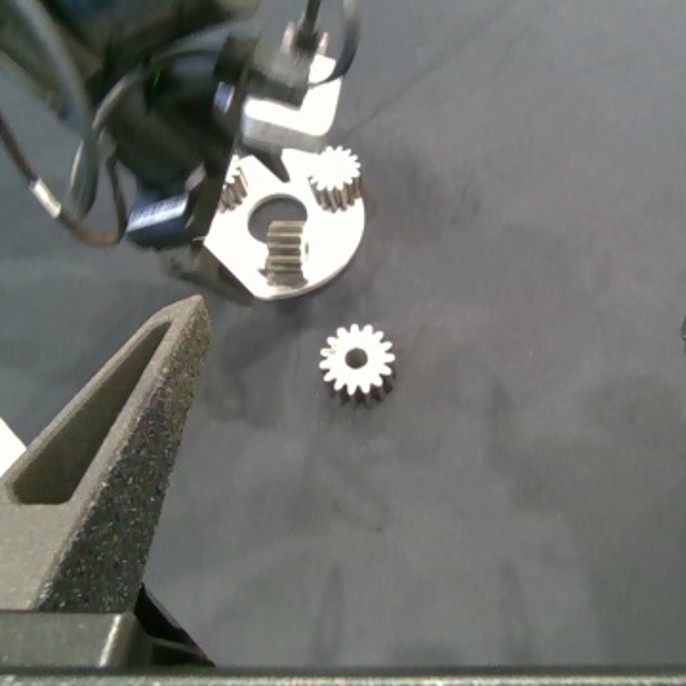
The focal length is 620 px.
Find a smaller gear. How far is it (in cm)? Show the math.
Location: (336, 183)
Opposite edges: (335, 147), (335, 210)
Span in pixels = 210 − 147 = 63 px
True span ≈ 4.7 cm
Distance from the camera = focal length × true span ÷ span in pixels = 620 × 4.7 ÷ 63 = 46.3 cm
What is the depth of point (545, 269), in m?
0.463
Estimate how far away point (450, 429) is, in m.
0.421
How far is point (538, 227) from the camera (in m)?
0.477
